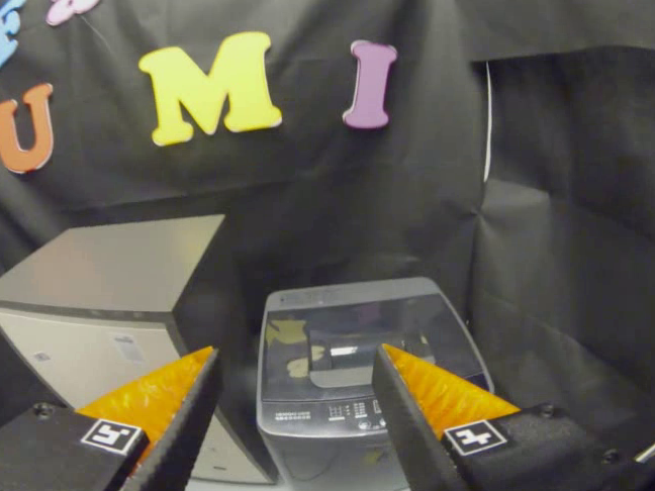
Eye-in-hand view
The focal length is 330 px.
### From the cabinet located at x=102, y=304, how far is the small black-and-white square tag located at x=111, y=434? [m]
0.281 m

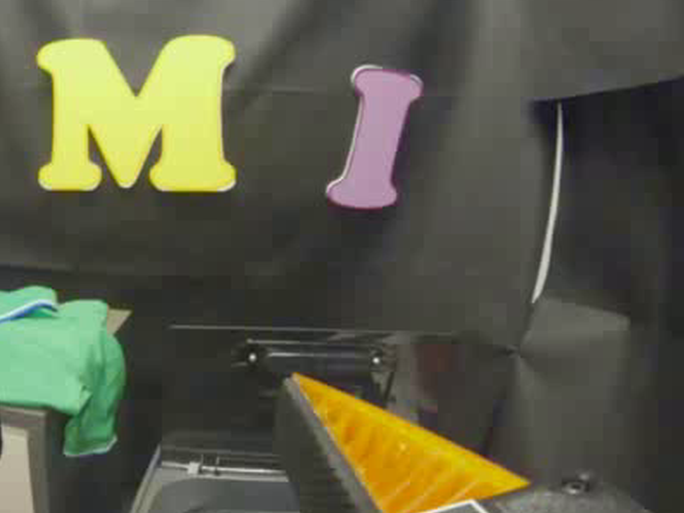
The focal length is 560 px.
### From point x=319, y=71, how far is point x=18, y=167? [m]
0.599 m

